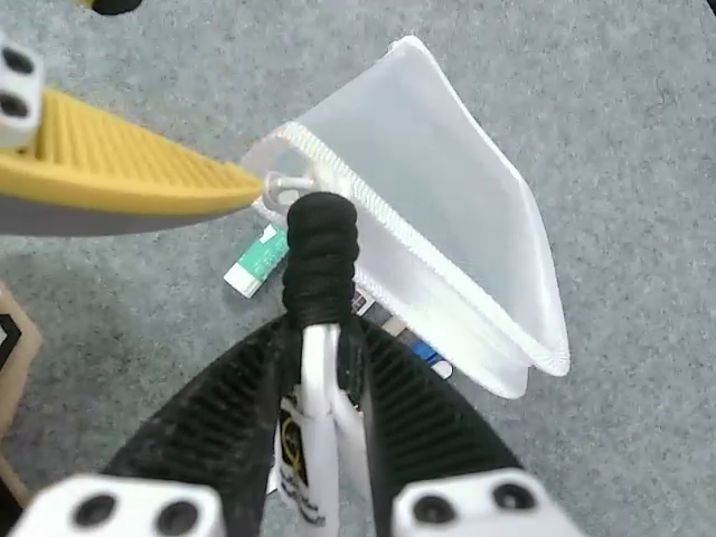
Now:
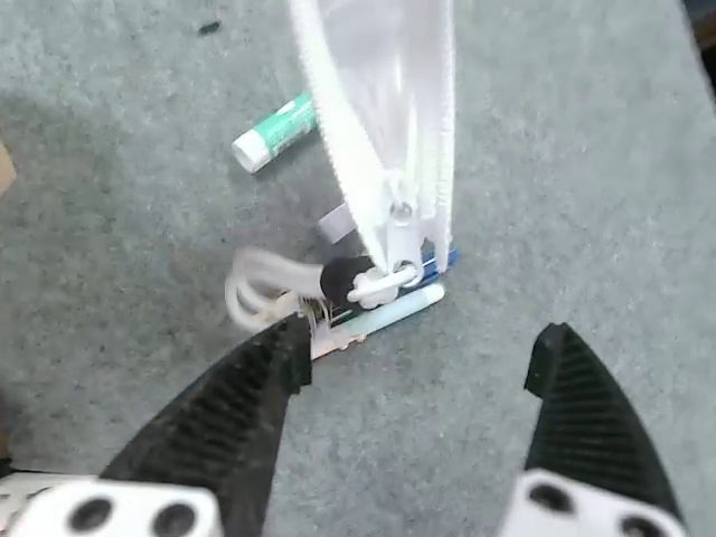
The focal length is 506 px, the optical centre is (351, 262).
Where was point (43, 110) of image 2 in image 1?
[51, 278]
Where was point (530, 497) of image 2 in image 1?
on the gripper
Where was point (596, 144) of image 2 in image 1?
[607, 174]
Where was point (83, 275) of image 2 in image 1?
[110, 416]
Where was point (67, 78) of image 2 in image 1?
[67, 245]
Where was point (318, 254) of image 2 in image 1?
hidden
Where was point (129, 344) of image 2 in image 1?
hidden
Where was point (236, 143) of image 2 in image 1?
[221, 273]
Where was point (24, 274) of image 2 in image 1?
[62, 424]
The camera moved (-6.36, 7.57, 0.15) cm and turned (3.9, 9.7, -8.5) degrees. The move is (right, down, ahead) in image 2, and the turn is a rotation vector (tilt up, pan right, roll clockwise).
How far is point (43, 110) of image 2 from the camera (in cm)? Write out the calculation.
Match in image 1: (51, 278)
Lens distortion: small
Corrected for the turn = (51, 278) rotated by (-3.9, -9.7, 8.5) degrees = (-81, 259)
Shift in y = 259 − 110 = 149 px
Pixels from centre = 259 − 262 = -3 px
Depth = (focal length × move down − pixels from centre × move ahead) ÷ shift = (506 × 7.57 − (-3) × 0.15) ÷ 149 = (3830.42 − (-0.45)) ÷ 149 = 3830.87 ÷ 149 = 25.7 cm
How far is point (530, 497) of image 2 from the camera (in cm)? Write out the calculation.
Match in image 1: it moves with the camera, so can't triangulate
Depth ≈ 7.5 cm
